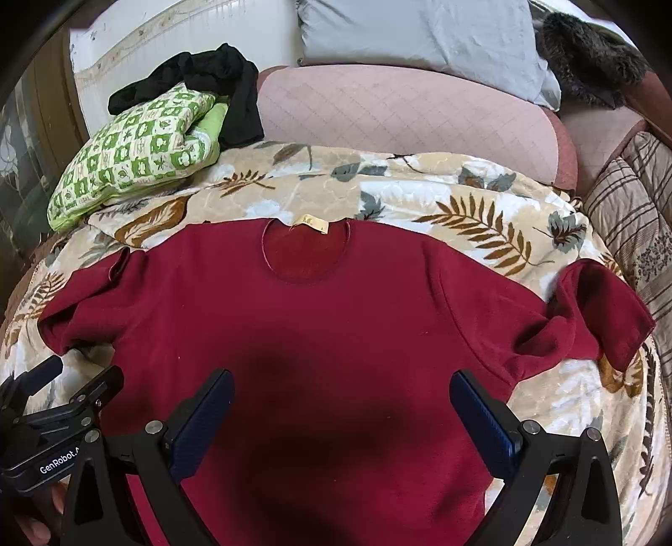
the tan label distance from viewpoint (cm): 29.3
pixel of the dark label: Not in this picture
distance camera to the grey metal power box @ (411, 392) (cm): Not in this picture
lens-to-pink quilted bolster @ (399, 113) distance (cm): 36.5
